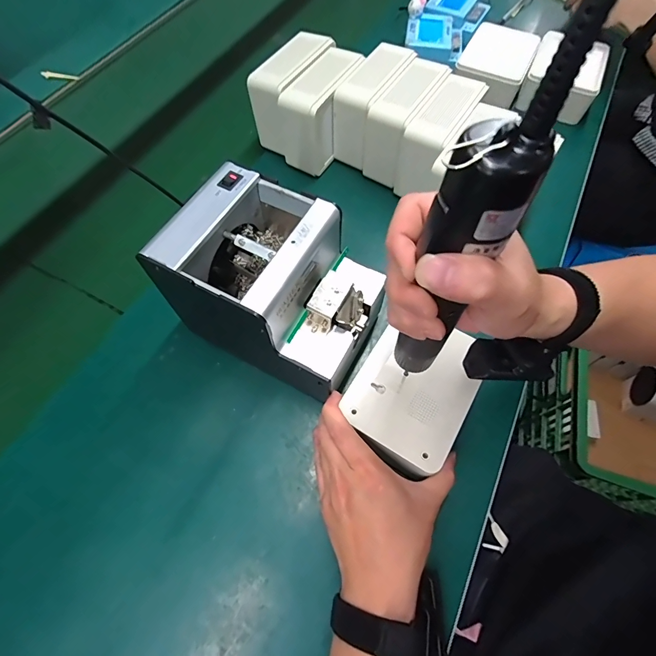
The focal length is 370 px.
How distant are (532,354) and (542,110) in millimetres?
200

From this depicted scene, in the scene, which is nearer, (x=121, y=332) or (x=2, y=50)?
(x=121, y=332)

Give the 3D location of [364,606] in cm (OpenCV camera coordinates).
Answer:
(2.5, 19.5, 25.9)

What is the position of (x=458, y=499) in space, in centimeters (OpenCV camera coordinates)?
(12.2, 16.0, 34.4)

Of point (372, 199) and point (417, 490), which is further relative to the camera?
point (372, 199)

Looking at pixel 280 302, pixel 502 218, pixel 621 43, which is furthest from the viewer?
pixel 621 43

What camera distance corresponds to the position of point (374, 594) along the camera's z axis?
10.19 inches

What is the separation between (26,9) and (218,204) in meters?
0.863

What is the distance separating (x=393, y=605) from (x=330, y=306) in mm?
225

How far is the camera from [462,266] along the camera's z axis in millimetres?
173

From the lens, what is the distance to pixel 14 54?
2.258ft

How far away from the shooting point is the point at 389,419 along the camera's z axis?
331 mm

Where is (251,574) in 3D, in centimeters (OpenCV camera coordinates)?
(-6.7, 21.7, 32.6)

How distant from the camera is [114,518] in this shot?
34.2cm

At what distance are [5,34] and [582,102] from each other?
3.376ft

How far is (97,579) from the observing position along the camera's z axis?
319 mm

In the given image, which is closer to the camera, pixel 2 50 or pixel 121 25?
pixel 2 50

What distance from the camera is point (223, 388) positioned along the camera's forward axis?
400 mm

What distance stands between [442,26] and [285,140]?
14.90 inches

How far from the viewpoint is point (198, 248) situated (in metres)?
0.309

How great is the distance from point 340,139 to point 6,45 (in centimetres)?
69.7

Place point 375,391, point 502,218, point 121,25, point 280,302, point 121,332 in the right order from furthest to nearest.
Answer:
point 121,25
point 121,332
point 375,391
point 280,302
point 502,218

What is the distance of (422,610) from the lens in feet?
0.891
